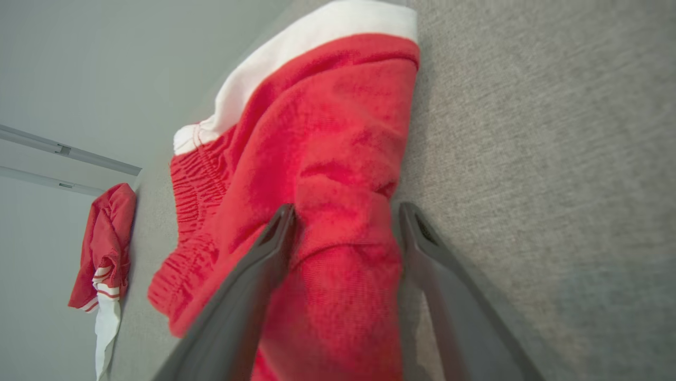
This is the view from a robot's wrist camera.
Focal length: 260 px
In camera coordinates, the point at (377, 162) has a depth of 8.9 cm.
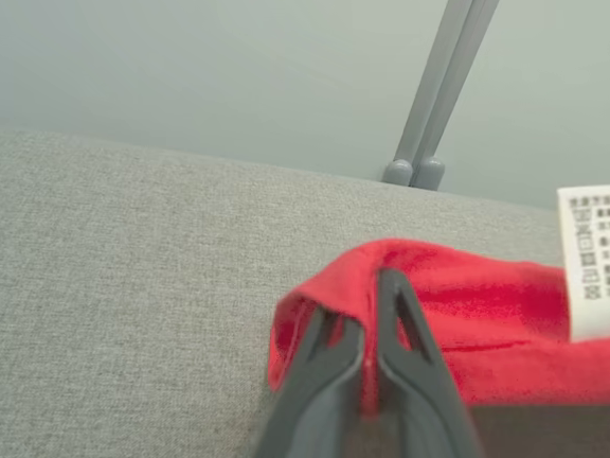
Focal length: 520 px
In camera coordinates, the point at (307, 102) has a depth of 62.2 cm.
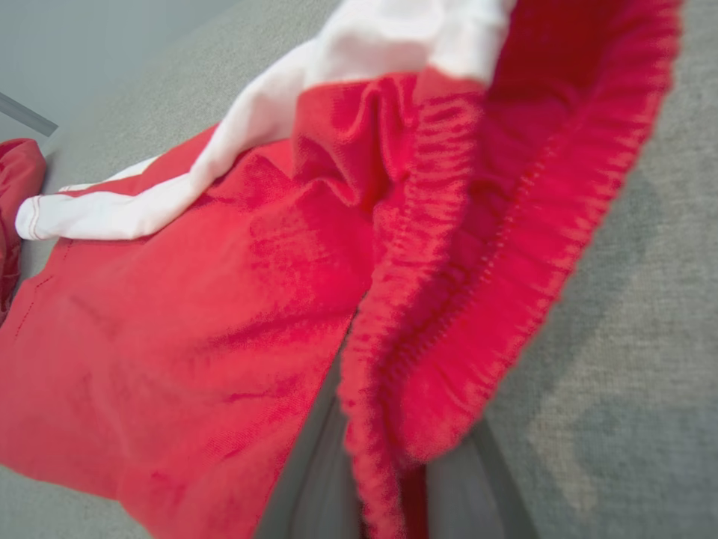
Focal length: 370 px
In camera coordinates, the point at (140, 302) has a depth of 13.5 cm.
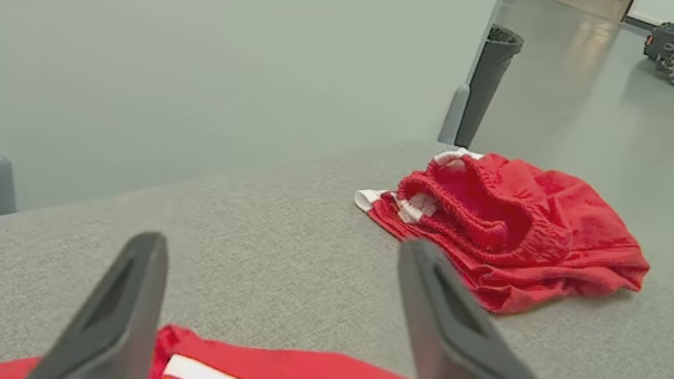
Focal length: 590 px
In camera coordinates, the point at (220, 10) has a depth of 71.7 cm.
